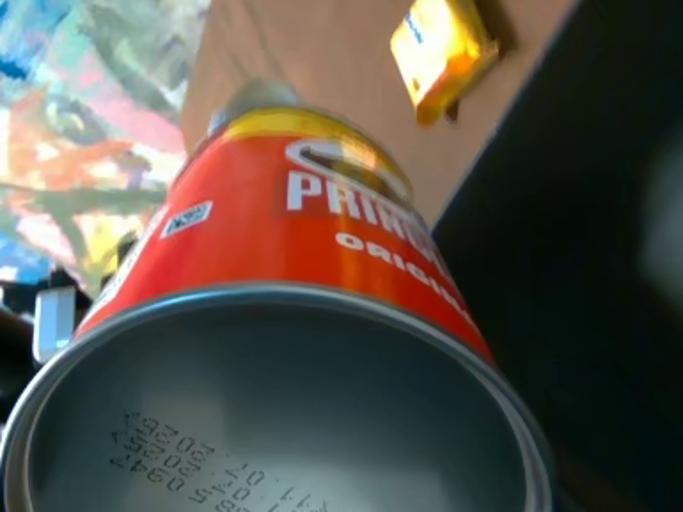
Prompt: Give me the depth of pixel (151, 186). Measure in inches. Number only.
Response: 52.0

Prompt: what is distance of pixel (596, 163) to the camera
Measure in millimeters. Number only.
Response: 238

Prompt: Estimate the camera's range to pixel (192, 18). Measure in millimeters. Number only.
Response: 1067

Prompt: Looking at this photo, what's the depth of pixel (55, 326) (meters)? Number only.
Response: 0.304

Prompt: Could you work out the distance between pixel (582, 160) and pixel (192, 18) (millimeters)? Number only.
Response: 1006

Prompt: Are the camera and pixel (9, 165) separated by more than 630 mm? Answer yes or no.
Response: Yes

